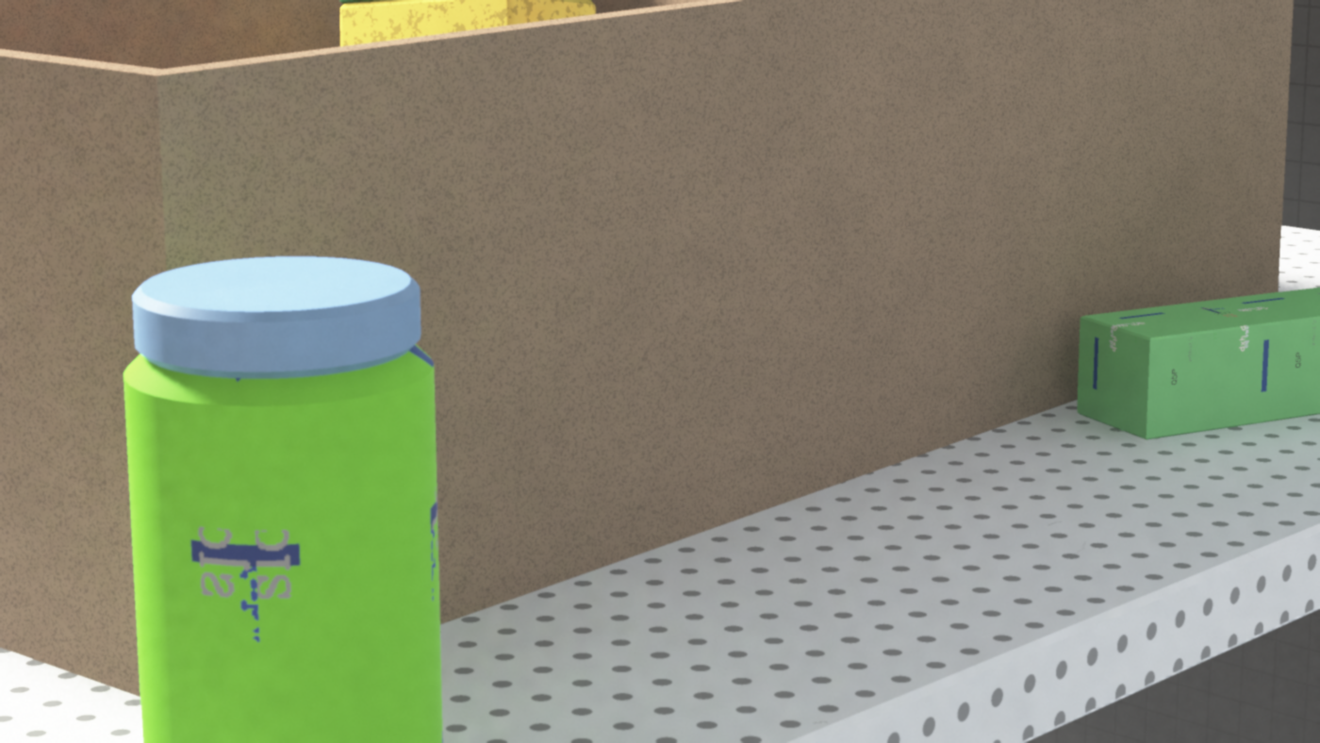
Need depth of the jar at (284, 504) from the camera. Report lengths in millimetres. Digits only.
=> 594
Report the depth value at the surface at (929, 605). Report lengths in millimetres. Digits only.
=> 806
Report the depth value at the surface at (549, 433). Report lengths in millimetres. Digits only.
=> 814
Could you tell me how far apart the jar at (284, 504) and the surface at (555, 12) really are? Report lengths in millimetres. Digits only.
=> 571
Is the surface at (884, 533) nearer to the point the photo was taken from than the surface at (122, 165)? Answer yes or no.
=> no
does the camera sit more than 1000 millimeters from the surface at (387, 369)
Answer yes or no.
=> no
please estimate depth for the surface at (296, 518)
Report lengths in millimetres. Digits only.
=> 595
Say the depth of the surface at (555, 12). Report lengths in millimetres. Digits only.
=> 1135
